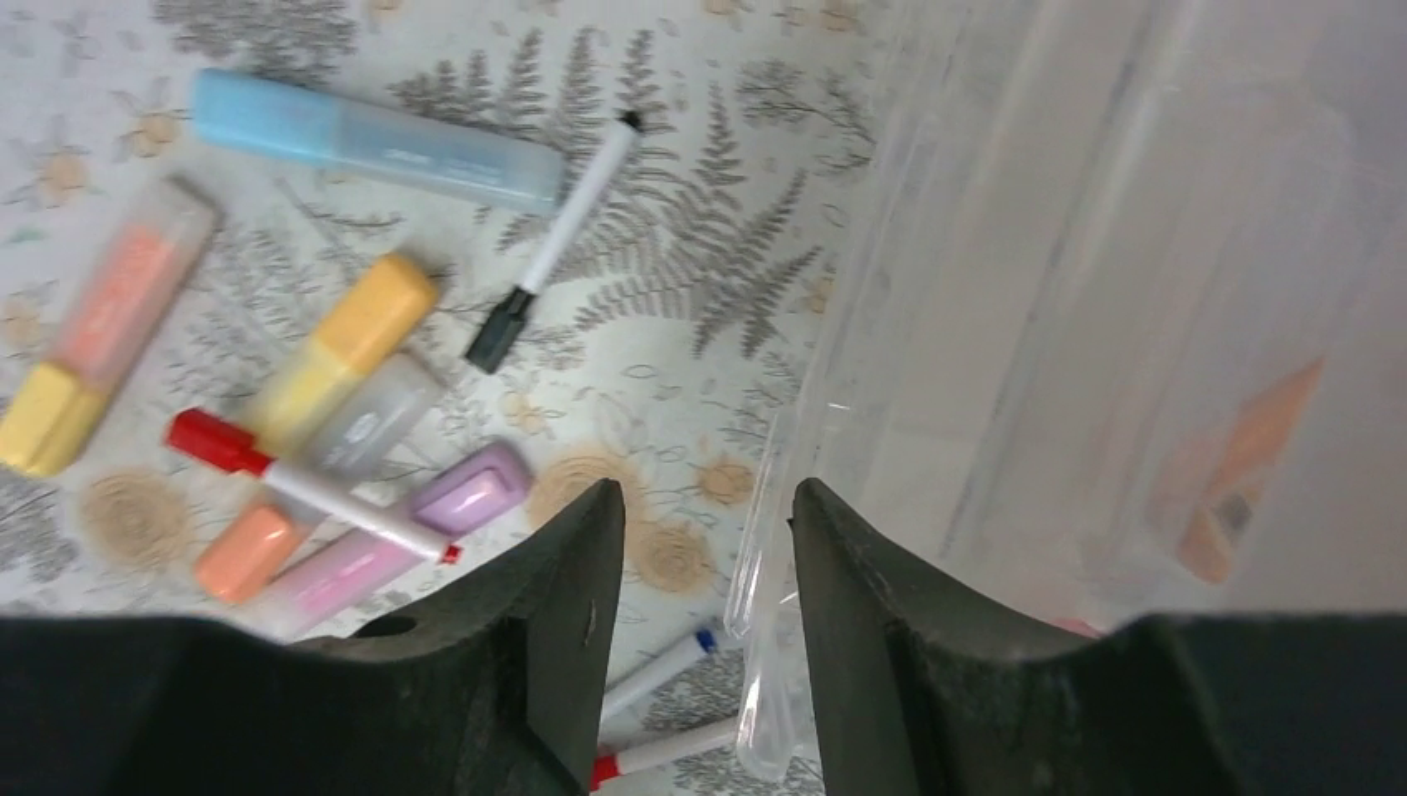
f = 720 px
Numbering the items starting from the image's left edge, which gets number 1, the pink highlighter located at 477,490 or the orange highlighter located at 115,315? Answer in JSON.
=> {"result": "the orange highlighter"}
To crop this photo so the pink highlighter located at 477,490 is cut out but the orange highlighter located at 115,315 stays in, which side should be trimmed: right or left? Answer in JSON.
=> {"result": "right"}
